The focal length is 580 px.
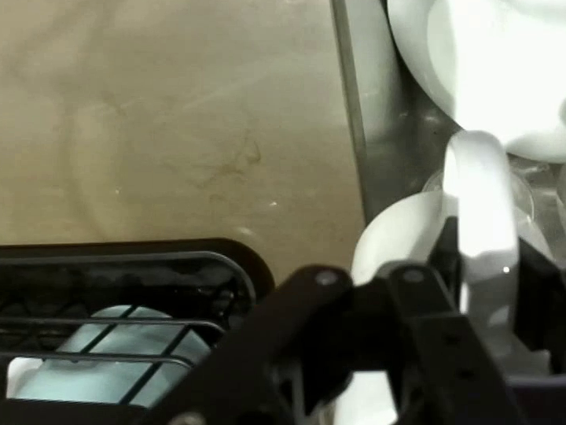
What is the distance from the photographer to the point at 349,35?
257mm

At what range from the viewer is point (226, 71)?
0.893 feet

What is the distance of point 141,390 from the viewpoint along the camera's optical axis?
24.1 centimetres

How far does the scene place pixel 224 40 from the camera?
266 mm

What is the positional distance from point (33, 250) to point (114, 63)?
0.125 metres

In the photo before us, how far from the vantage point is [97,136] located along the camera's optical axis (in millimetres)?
311

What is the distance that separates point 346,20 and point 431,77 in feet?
0.444

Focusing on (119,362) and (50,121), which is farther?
(50,121)

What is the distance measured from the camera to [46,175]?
33.3 cm

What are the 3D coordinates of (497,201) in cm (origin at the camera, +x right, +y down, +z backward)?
(5.5, -0.3, -14.2)

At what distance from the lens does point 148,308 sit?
1.110 feet

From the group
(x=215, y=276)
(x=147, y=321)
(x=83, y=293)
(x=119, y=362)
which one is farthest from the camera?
(x=83, y=293)

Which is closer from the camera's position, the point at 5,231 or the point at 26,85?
the point at 26,85

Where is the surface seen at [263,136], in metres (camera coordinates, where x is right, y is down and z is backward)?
(-0.009, -0.036, -0.279)

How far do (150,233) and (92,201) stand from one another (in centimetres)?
3.6

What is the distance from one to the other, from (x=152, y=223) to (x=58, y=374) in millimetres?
85

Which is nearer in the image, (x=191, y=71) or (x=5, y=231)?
(x=191, y=71)

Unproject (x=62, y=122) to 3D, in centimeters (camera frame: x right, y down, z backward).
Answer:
(-11.1, -4.6, -31.5)

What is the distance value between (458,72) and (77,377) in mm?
272

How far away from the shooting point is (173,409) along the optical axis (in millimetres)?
90

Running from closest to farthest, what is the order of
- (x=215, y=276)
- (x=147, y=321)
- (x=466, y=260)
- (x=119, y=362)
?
1. (x=466, y=260)
2. (x=119, y=362)
3. (x=147, y=321)
4. (x=215, y=276)

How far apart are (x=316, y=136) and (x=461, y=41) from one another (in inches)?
5.44

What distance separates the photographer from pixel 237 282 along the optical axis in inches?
12.07
